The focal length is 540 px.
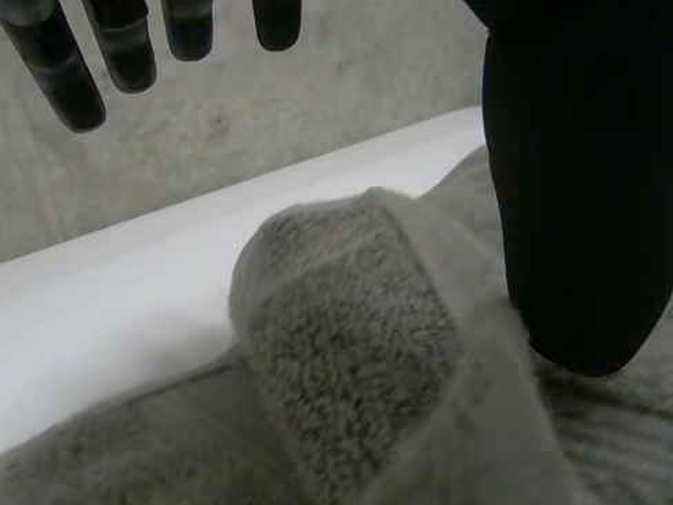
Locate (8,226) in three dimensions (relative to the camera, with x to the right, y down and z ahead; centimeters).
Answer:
(-32.1, -2.5, 50.8)

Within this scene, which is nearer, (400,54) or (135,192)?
(135,192)

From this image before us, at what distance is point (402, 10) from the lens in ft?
2.60

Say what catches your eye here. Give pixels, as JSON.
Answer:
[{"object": "towel", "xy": [368, 334]}]

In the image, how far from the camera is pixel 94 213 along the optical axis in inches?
21.99

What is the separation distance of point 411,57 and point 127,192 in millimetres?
473

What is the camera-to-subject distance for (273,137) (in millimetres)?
687

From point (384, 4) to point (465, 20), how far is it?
0.582 feet

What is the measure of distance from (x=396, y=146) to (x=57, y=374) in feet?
1.77

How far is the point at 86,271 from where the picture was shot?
0.40m

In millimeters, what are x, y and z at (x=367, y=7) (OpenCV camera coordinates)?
(42, -340, 755)

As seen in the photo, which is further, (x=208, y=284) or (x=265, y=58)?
(x=265, y=58)

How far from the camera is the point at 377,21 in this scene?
769mm

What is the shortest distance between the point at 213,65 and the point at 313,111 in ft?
0.50

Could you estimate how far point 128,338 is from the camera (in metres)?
0.26

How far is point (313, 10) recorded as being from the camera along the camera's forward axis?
70.0cm

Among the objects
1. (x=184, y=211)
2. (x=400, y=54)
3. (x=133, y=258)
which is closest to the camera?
(x=133, y=258)

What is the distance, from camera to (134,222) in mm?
555
